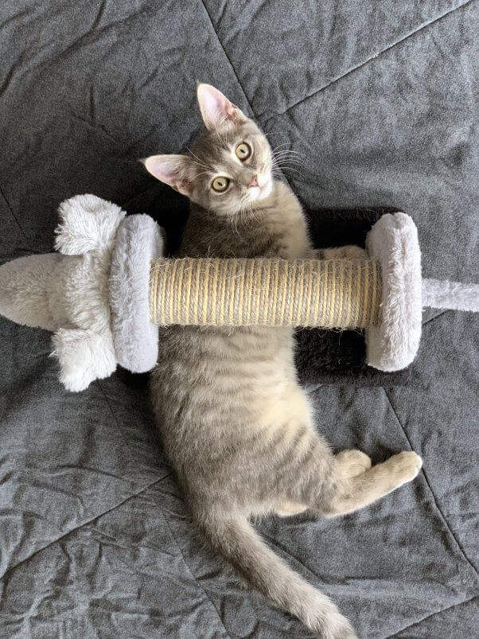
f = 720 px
In terms of distance to the camera, which is greater: the surface at column 184, row 99 or the surface at column 412, row 323? the surface at column 184, row 99
what is distance of the surface at column 103, row 301 to the camera roughly 541 millimetres
Tell me the distance from the viewpoint to the twine wrapped cylinder @ column 266, row 293. roughly 540 millimetres
The surface at column 412, row 323 and the twine wrapped cylinder @ column 266, row 293: distance? roughly 110 millimetres
Find the distance between the surface at column 189, row 9 and the camera. roughly 658 millimetres
